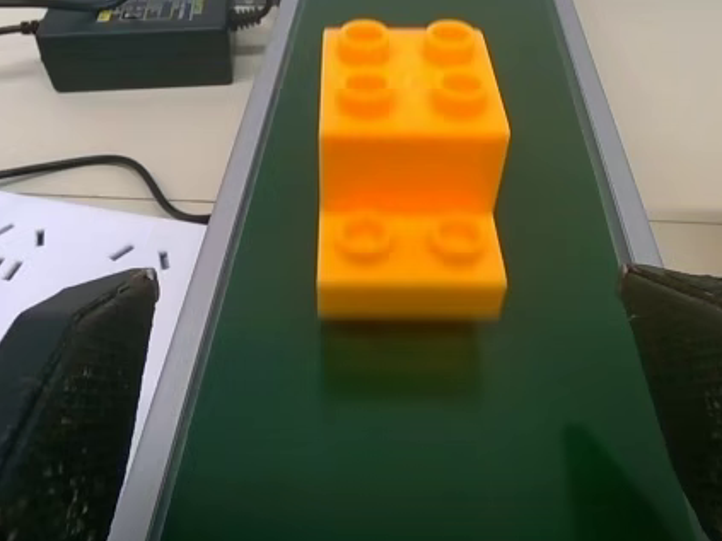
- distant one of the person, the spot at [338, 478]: not in frame
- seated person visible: no
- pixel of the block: [407, 166]
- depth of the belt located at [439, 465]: 10.9 centimetres
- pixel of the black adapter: [139, 29]
